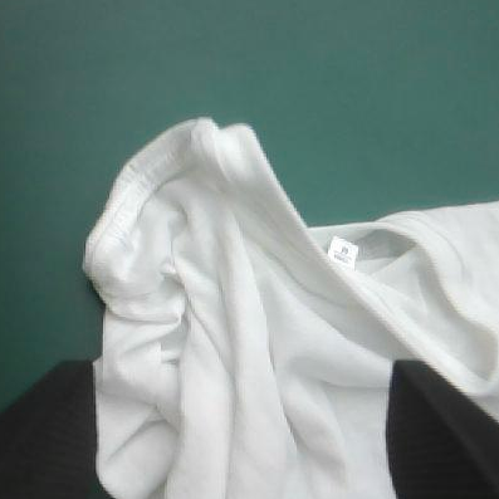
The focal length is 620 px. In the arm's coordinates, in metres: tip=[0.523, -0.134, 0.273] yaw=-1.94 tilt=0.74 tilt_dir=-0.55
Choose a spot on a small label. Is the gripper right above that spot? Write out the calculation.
Small label: at (345, 253)
Spot straight below the gripper: (189, 445)
Offset right in the picture ≈ 0.082 m
Offset up in the picture ≈ 0.095 m
Picture right, in the arm's axes = (cos(yaw), sin(yaw)) = (cos(-1.94), sin(-1.94)) = (-0.361, -0.933)
Picture up, in the arm's axes = (-sin(yaw), cos(yaw)) = (0.933, -0.361)
Move = offset right × picture right + offset up × picture up = 0.082 × (-0.361, -0.933) + 0.095 × (0.933, -0.361) = (0.059, -0.111) m
Target = tip + move = (0.523, -0.134) + (0.059, -0.111) = (0.582, -0.245) m
Distance to move = √(0.059² + (-0.111)²) = 0.126 m
Lined up (within 0.02 m)? 0.126 ≥ 0.02, so no
